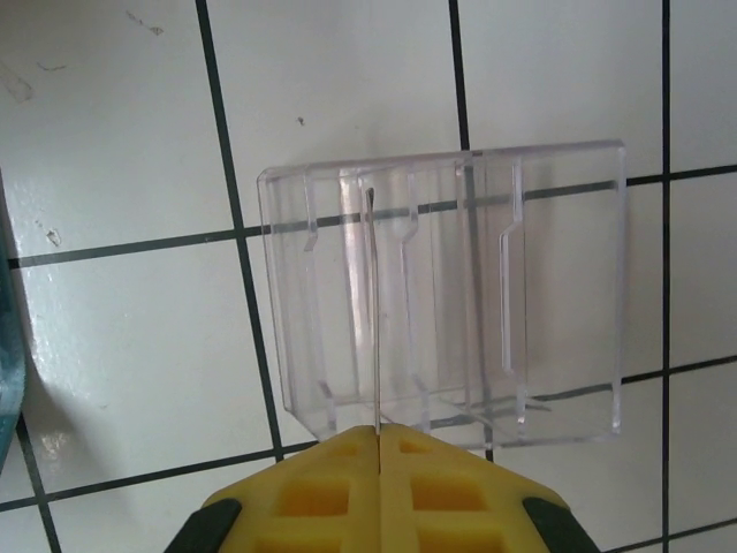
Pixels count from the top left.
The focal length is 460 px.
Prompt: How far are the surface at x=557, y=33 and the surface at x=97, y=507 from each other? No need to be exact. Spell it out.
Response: twenty-nine centimetres

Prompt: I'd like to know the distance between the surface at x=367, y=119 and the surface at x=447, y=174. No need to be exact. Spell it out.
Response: four centimetres

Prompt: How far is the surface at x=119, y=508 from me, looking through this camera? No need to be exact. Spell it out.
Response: twenty centimetres

